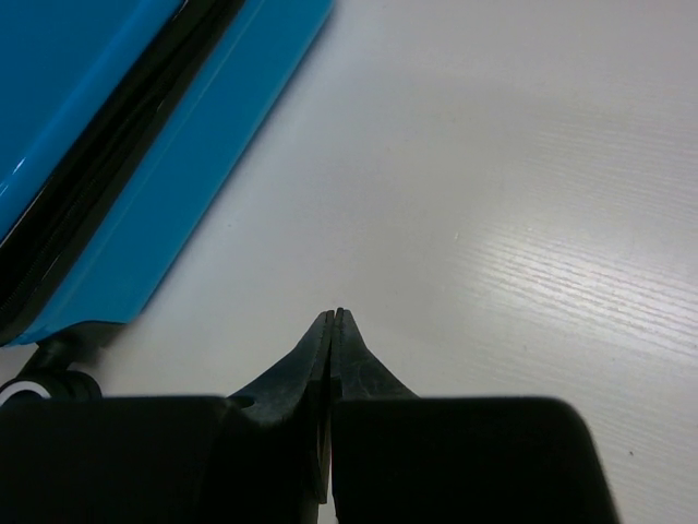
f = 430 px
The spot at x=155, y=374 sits 13 in from the camera.
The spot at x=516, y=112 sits 12 in from the camera.
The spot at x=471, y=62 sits 13 in from the camera.
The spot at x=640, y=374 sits 10 in from the camera.
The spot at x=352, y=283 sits 12 in from the camera.
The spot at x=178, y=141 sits 11 in from the camera.
